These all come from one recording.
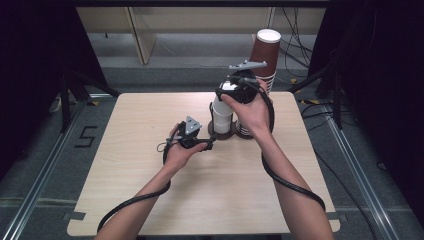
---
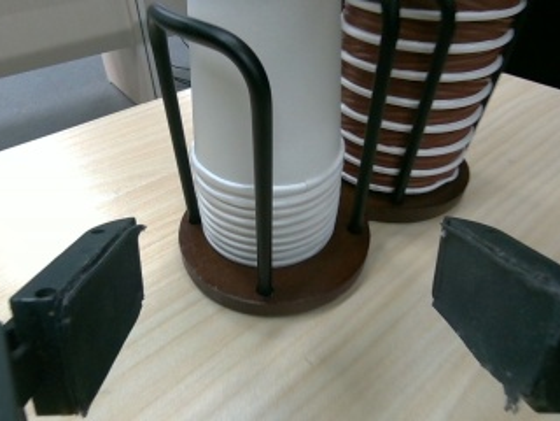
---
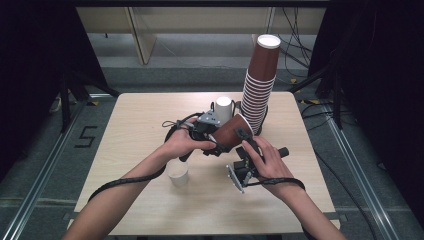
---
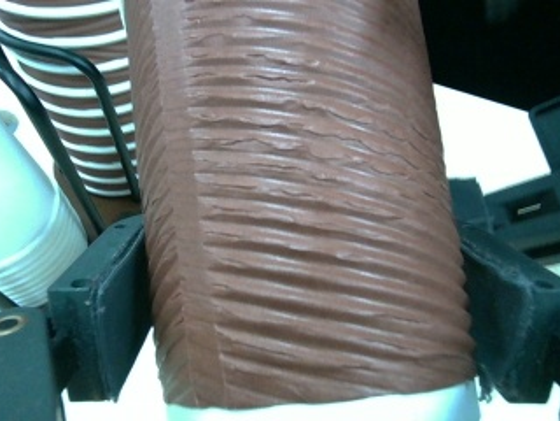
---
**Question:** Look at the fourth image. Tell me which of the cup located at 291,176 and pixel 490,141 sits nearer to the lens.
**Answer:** The cup located at 291,176.

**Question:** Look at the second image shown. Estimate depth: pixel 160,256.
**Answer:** 8.4 inches.

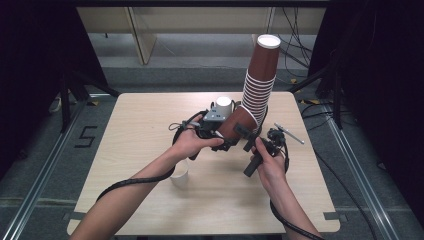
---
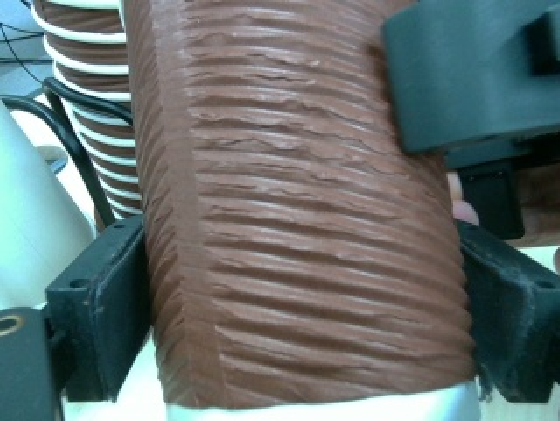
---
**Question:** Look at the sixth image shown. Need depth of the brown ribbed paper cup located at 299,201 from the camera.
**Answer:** 2.3 inches.

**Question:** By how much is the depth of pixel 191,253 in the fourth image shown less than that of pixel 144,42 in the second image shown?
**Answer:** 53.2 inches.

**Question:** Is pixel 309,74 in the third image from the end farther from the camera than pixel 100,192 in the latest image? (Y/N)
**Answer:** N.

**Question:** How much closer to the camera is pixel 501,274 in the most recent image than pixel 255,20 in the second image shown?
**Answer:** 2.0 inches.

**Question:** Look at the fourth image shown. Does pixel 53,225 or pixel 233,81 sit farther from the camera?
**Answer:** Pixel 53,225.

